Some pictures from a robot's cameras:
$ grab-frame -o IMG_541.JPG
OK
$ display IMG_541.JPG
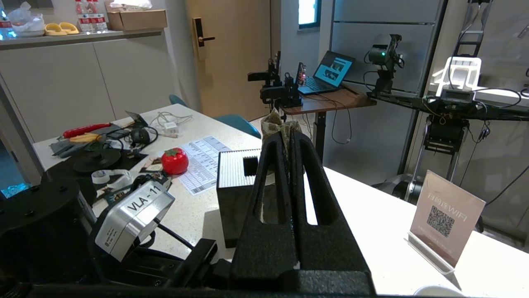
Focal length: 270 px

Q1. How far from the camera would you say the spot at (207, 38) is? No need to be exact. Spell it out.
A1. Two hundred forty-three centimetres.

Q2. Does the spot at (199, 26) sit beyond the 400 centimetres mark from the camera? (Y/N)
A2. N.

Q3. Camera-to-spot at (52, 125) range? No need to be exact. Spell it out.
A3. One hundred seventy-eight centimetres.

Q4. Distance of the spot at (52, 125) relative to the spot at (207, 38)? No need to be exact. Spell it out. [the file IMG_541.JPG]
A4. One hundred forty-two centimetres.

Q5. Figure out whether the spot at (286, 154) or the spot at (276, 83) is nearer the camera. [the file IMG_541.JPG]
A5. The spot at (286, 154).

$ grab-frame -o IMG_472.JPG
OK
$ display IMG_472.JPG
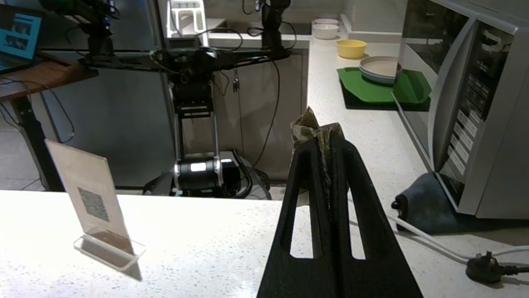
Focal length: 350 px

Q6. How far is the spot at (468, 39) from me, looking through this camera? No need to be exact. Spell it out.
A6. Forty-six centimetres.

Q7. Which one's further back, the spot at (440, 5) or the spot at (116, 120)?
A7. The spot at (116, 120).

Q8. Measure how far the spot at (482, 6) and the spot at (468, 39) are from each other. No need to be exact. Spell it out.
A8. Eight centimetres.

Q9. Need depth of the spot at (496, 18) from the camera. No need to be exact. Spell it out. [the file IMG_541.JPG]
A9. One hundred forty-five centimetres.

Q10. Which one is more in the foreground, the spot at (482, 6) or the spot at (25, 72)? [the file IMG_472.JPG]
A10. The spot at (482, 6).

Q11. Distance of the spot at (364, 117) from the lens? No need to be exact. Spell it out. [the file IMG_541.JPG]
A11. One hundred sixty-seven centimetres.

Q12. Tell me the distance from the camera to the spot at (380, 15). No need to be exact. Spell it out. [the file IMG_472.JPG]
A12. One hundred thirty-eight centimetres.

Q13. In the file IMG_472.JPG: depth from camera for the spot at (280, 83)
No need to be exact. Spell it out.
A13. One hundred fifty-two centimetres.

